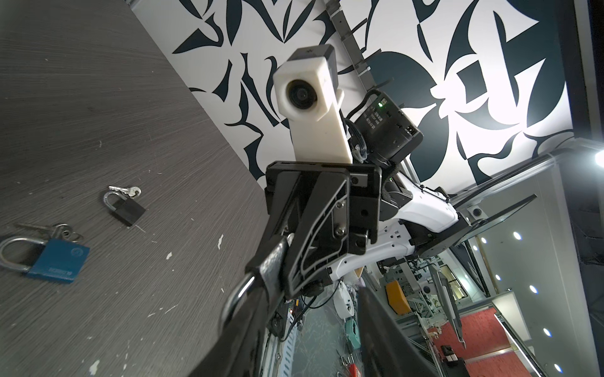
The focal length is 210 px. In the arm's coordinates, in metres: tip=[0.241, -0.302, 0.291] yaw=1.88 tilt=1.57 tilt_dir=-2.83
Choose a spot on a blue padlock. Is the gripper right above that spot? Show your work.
Blue padlock: at (59, 272)
Where the gripper would land: below the image
Offset right in the image ≈ -0.072 m
Offset up in the image ≈ 0.097 m
Image right, in the arm's axes = (cos(yaw), sin(yaw)) = (cos(1.88), sin(1.88)) = (-0.304, 0.953)
Image up, in the arm's axes = (-sin(yaw), cos(yaw)) = (-0.953, -0.304)
Move = offset right · image right + offset up · image up = -0.072 · (-0.304, 0.953) + 0.097 · (-0.953, -0.304) = (-0.071, -0.098) m
New position = tip + move = (0.241, -0.302) + (-0.071, -0.098) = (0.170, -0.400) m
Length of the move = √((-0.071)² + (-0.098)²) = 0.121 m
Lined up (within 0.02 m)? 0.121 ≥ 0.02, so no
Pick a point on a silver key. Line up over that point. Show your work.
Silver key: at (133, 191)
Where the gripper would land: below the image
Offset right in the image ≈ -0.093 m
Offset up in the image ≈ 0.228 m
Image right, in the arm's axes = (cos(yaw), sin(yaw)) = (cos(1.88), sin(1.88)) = (-0.304, 0.953)
Image up, in the arm's axes = (-sin(yaw), cos(yaw)) = (-0.953, -0.304)
Move = offset right · image right + offset up · image up = -0.093 · (-0.304, 0.953) + 0.228 · (-0.953, -0.304) = (-0.189, -0.158) m
New position = tip + move = (0.241, -0.302) + (-0.189, -0.158) = (0.052, -0.460) m
Length of the move = √((-0.189)² + (-0.158)²) = 0.246 m
Lined up already (within 0.02 m)? 0.246 ≥ 0.02, so no
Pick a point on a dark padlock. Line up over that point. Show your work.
Dark padlock: at (129, 211)
Where the gripper would land: below the image
Offset right in the image ≈ -0.076 m
Offset up in the image ≈ 0.194 m
Image right, in the arm's axes = (cos(yaw), sin(yaw)) = (cos(1.88), sin(1.88)) = (-0.304, 0.953)
Image up, in the arm's axes = (-sin(yaw), cos(yaw)) = (-0.953, -0.304)
Move = offset right · image right + offset up · image up = -0.076 · (-0.304, 0.953) + 0.194 · (-0.953, -0.304) = (-0.162, -0.131) m
New position = tip + move = (0.241, -0.302) + (-0.162, -0.131) = (0.079, -0.433) m
Length of the move = √((-0.162)² + (-0.131)²) = 0.208 m
Lined up already (within 0.02 m)? 0.208 ≥ 0.02, so no
